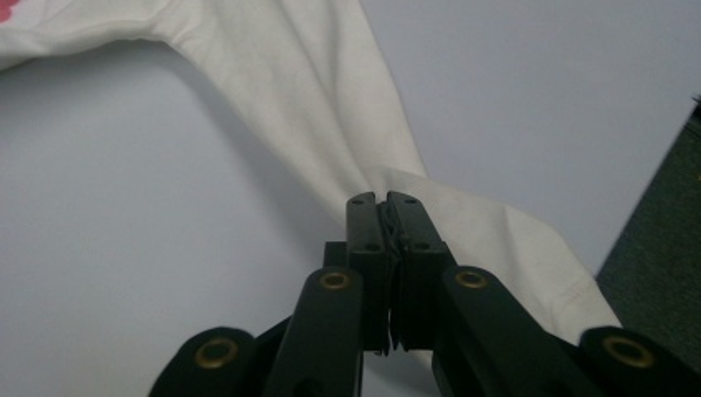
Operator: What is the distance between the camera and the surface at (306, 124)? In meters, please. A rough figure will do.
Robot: 0.15 meters.
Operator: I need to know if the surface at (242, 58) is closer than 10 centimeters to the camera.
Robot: No.
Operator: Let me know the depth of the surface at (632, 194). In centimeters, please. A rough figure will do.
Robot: 16 centimeters.
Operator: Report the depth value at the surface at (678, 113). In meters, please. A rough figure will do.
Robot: 0.18 meters.
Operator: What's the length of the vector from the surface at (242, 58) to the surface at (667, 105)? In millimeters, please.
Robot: 215 millimeters.
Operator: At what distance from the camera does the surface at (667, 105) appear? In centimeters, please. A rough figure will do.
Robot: 18 centimeters.
